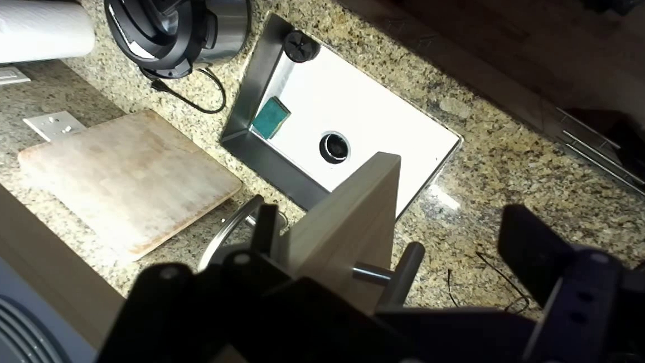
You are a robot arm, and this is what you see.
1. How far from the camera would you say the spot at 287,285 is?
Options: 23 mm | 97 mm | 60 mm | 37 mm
97 mm
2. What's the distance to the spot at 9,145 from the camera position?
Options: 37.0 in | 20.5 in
37.0 in
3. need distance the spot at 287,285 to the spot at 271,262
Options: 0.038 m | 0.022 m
0.022 m
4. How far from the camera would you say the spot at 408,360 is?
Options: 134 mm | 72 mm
72 mm
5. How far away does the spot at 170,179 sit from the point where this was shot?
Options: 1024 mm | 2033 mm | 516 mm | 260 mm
1024 mm
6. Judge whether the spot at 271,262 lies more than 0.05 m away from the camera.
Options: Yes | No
Yes
